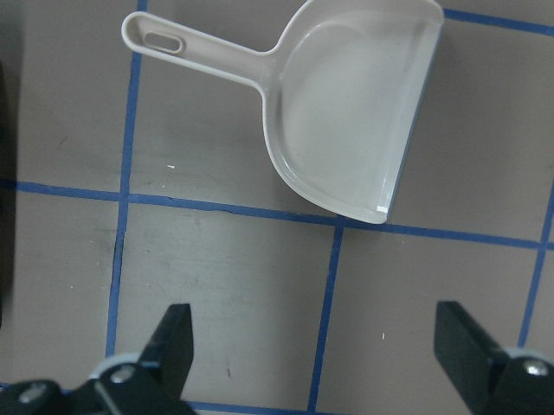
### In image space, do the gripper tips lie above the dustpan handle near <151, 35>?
No

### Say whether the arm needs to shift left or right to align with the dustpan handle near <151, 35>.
Left

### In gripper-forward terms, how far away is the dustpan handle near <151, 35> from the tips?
0.242 meters

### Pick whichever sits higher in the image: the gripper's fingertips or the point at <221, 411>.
The gripper's fingertips

